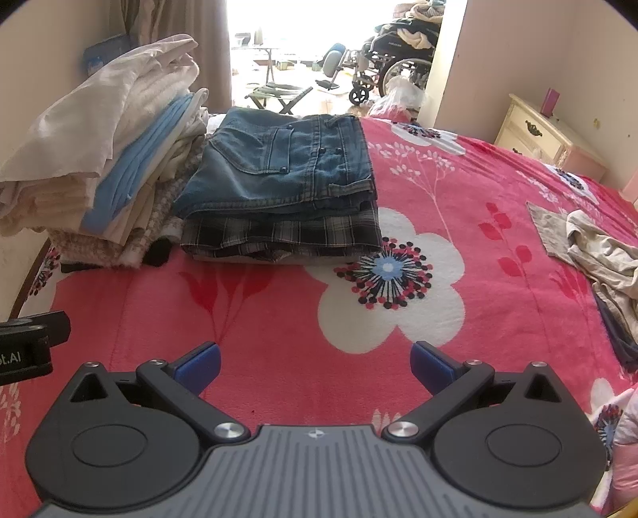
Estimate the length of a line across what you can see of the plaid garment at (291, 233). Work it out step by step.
True size ≈ 23.9 cm
Endpoints: (181, 242), (379, 227)
Size in the image = √((379 − 181)² + (242 − 227)²) = 199 px
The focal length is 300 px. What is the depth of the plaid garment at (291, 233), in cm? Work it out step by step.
Distance from the camera = focal length × true size / size in the image = 300 × 23.9 / 199 = 36.0 cm
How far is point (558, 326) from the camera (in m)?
0.352
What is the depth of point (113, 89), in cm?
20.9
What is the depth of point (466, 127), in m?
1.417
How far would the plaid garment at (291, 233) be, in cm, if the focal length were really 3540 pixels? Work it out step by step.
Distance from the camera = focal length × true size / size in the image = 3540 × 23.9 / 199 = 425.2 cm
